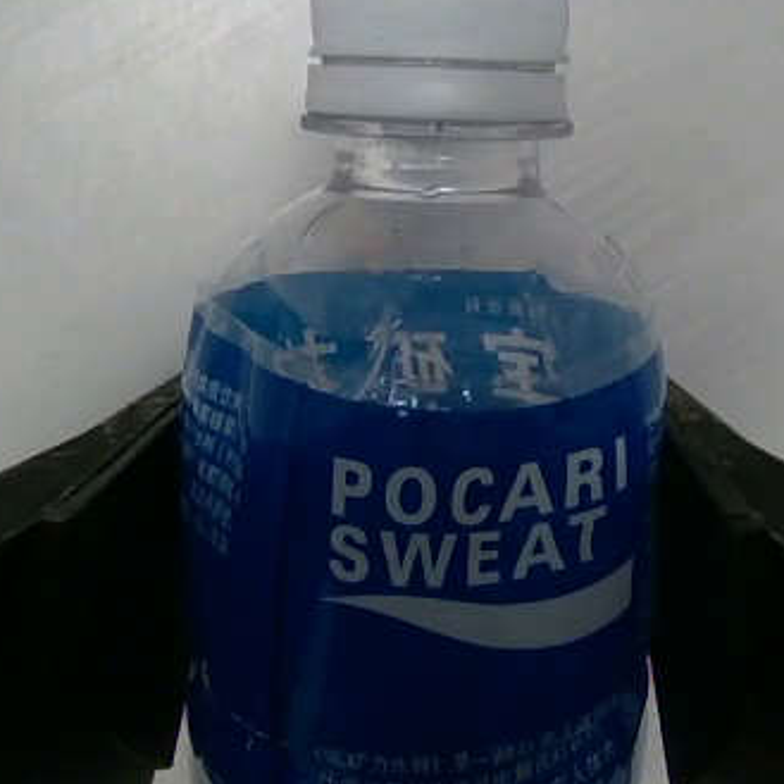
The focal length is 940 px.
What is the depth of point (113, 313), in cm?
19.1
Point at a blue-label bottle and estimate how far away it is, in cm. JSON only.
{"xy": [422, 382], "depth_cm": 9.5}
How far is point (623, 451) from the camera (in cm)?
10.4
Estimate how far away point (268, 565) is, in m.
0.098
